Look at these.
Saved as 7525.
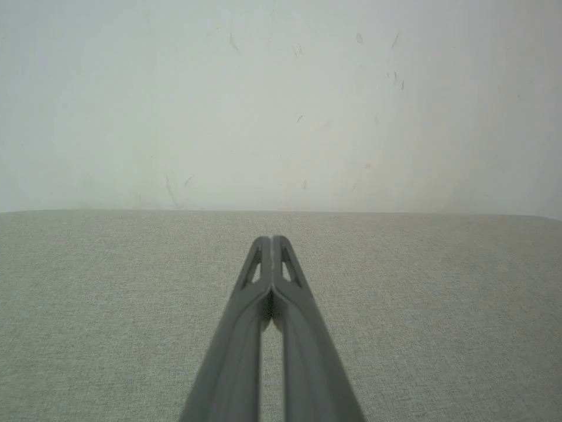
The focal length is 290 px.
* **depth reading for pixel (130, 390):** 7.6 in
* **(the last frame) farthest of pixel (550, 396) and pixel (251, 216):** Pixel (251, 216)
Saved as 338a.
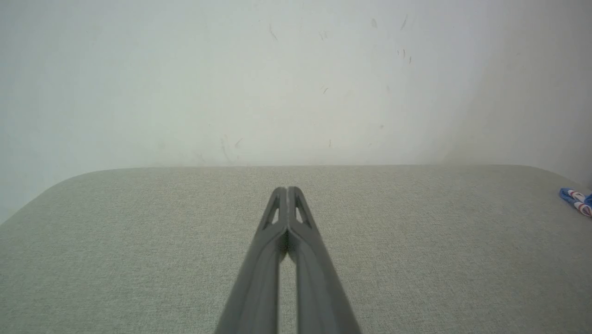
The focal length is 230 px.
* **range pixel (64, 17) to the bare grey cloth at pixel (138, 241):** 18.6 in
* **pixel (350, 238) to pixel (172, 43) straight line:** 19.0 in
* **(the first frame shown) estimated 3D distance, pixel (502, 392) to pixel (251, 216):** 13.3 in
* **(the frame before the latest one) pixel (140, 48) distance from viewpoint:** 17.3 in
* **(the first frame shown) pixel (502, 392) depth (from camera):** 8.4 in
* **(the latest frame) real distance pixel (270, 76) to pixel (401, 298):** 17.6 in
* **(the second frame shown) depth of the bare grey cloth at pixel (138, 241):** 10.3 in
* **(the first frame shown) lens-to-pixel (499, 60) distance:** 20.3 in
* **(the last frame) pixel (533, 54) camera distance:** 20.1 in
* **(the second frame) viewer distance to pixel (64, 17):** 16.0 in
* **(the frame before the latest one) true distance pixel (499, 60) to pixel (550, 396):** 21.9 in
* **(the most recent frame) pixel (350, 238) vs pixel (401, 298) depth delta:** 2.4 in
